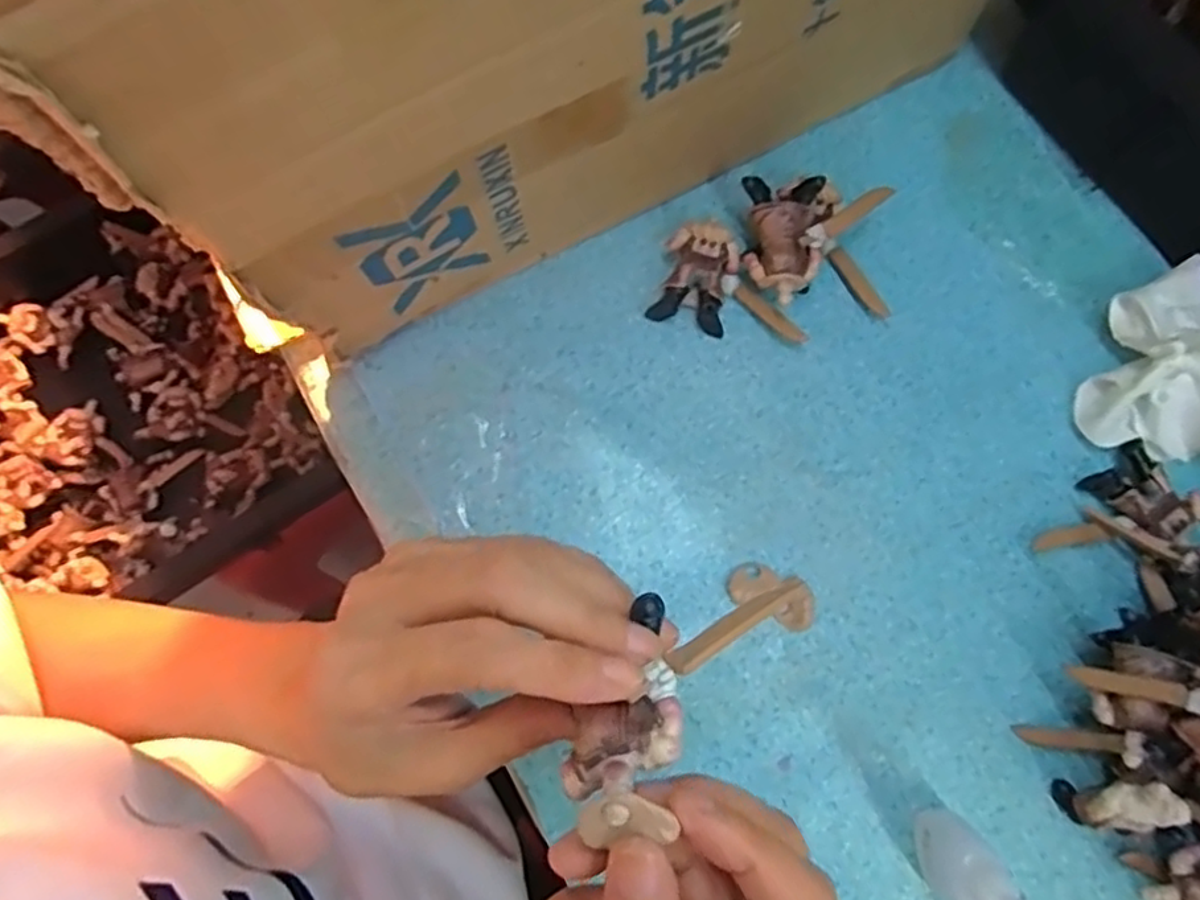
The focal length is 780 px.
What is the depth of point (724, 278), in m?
0.38
